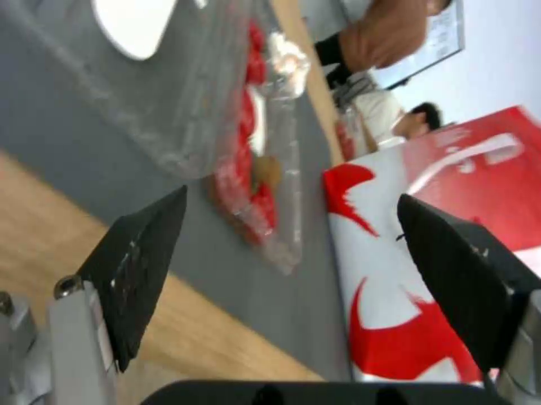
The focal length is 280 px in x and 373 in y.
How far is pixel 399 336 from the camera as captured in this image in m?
0.347

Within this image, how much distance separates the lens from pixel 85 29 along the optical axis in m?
0.133

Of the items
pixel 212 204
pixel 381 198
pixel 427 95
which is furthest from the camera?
pixel 427 95

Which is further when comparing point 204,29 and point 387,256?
point 387,256

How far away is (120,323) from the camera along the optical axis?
0.075m

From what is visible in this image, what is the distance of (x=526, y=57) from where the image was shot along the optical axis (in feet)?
8.656

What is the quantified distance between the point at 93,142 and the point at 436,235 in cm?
14.9

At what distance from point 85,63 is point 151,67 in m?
0.043

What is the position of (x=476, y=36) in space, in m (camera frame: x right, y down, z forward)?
(1.989, -1.209, 2.610)

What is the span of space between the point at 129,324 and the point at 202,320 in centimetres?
8.8

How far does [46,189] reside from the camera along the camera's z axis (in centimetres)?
10.7

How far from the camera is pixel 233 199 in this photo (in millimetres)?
175

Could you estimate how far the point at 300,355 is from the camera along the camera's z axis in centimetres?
27.3

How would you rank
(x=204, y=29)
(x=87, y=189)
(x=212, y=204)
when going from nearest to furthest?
(x=87, y=189) < (x=212, y=204) < (x=204, y=29)

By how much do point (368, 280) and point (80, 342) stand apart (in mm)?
372

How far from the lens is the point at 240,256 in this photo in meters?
0.211

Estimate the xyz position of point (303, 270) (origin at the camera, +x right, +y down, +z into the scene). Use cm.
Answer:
(3.9, 5.9, 32.1)

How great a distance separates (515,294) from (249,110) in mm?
175

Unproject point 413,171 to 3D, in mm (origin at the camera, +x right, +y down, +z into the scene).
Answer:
(201, -34, 382)

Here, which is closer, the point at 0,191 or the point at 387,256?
the point at 0,191

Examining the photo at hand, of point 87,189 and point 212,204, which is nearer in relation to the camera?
point 87,189

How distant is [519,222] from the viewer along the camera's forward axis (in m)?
0.279

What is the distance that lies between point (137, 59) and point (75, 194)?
73mm
